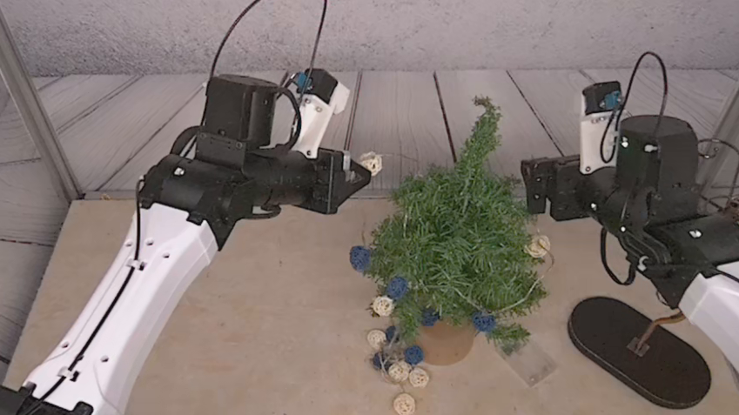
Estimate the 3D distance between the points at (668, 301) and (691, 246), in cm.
5.3
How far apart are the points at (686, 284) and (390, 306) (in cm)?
41.3
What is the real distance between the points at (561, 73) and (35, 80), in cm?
87.1
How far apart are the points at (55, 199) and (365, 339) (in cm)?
65.1
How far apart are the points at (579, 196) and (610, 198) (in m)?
0.050
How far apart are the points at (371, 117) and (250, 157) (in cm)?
54.1
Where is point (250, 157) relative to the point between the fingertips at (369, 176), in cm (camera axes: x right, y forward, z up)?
-12.1, -12.3, 0.6
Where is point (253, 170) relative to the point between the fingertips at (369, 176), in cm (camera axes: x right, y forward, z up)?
-11.6, -13.0, -0.7
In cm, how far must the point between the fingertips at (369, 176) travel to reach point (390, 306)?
20.8
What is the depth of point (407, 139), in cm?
119.4
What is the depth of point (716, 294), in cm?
52.3
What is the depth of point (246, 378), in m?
0.997
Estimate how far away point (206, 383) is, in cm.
99.0
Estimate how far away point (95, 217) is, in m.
1.223
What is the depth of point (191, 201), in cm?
54.9
